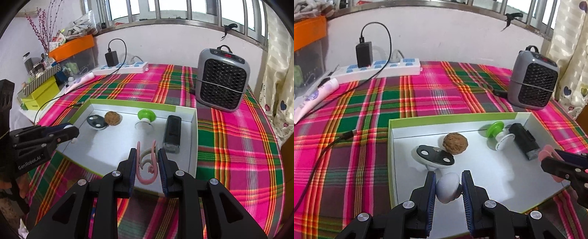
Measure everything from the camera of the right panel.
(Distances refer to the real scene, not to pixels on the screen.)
**Please give distance of pixel [508, 47] from pixel [507, 108].**
0.390 m.

**What's the straight distance from pixel [379, 121] over to pixel [501, 120]?**
0.199 m.

**Work out how far pixel [363, 220] is from the camera's viewpoint.**
0.057 m.

**Give the depth of pixel [488, 20] relative to the camera.**
0.458 m.

